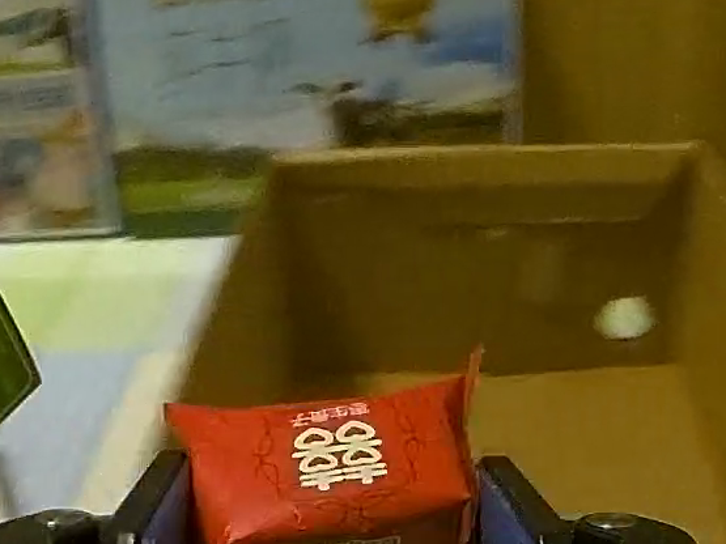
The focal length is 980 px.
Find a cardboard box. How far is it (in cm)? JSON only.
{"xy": [243, 49], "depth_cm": 62.5}
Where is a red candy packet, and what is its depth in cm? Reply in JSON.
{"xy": [309, 492], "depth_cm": 13.1}
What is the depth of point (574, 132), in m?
0.79
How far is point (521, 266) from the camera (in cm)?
48.3
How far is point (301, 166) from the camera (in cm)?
47.0
